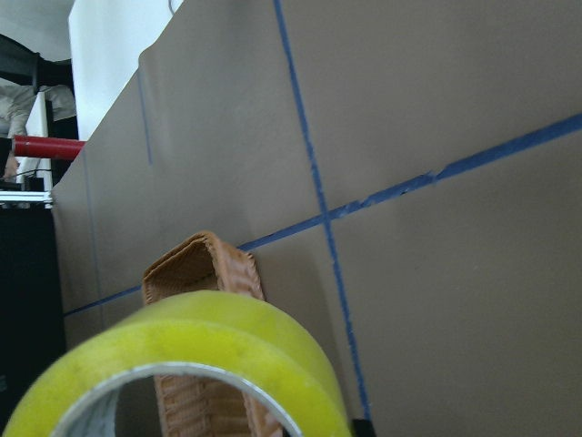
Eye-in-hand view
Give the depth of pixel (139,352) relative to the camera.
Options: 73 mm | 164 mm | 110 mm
110 mm
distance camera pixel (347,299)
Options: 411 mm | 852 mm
411 mm
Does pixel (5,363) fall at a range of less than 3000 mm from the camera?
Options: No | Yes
Yes
